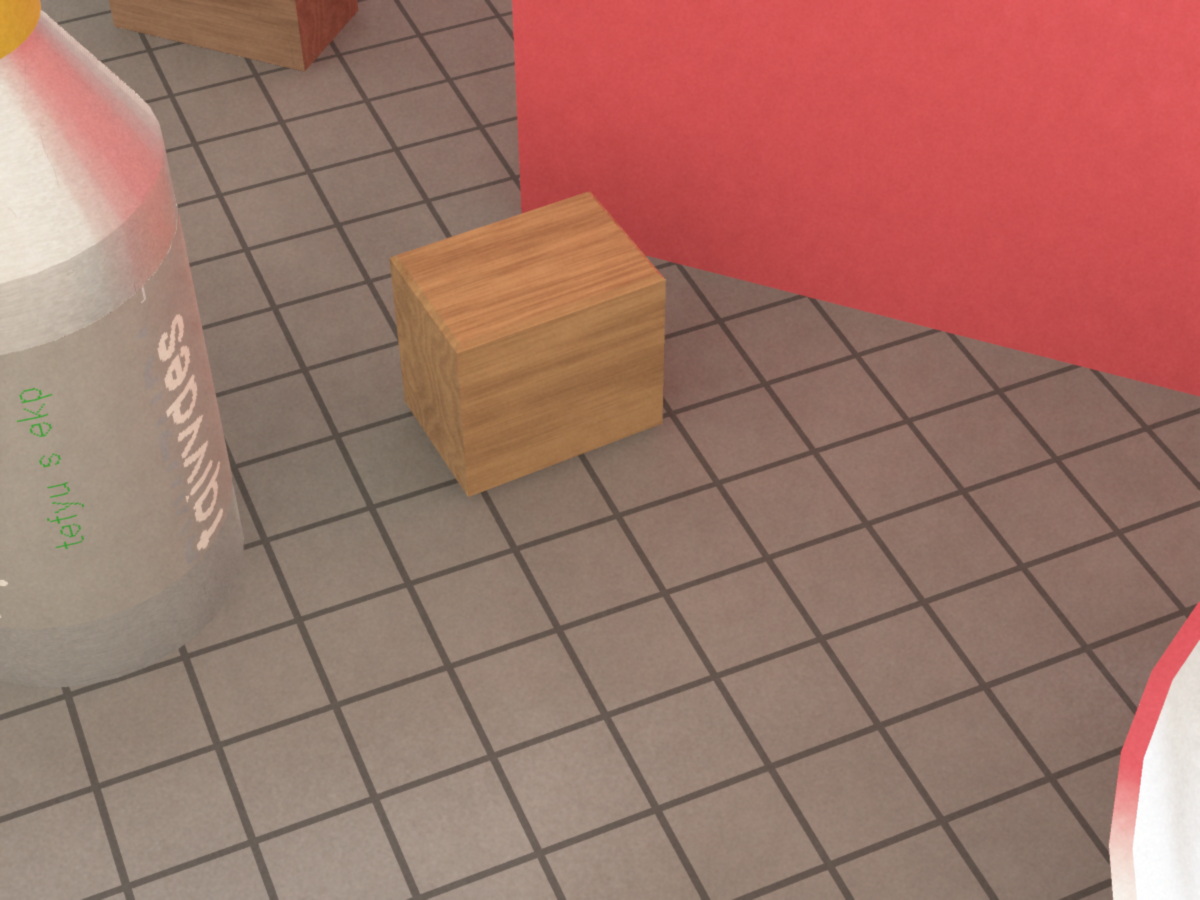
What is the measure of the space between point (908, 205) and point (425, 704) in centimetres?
12.9

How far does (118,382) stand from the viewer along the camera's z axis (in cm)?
27.9

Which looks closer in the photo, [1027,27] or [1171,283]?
[1027,27]

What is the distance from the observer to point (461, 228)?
0.397 m

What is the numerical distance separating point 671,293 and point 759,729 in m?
0.106

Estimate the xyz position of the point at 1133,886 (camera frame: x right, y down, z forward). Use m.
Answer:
(0.067, 0.055, 0.243)

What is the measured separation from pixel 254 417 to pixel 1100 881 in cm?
17.0

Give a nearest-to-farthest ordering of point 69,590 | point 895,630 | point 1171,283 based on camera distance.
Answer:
point 69,590, point 895,630, point 1171,283

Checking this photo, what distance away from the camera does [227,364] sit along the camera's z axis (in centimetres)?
36.9

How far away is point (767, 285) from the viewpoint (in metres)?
0.384

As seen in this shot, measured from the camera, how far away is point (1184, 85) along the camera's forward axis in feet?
1.048

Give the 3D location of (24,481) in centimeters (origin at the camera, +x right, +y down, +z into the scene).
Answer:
(-8.3, 0.5, 28.1)

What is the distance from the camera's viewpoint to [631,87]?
364mm

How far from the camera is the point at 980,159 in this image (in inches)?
13.56

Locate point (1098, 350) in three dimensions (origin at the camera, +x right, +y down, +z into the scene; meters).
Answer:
(0.093, -0.019, 0.363)

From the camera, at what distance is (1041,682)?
315 mm

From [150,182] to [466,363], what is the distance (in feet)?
0.225

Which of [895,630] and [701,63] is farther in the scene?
[701,63]

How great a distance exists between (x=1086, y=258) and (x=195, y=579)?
16.6 centimetres

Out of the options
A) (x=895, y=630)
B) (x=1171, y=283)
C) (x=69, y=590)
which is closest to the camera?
(x=69, y=590)

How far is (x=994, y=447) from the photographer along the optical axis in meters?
0.352

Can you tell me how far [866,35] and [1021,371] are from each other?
0.072 metres
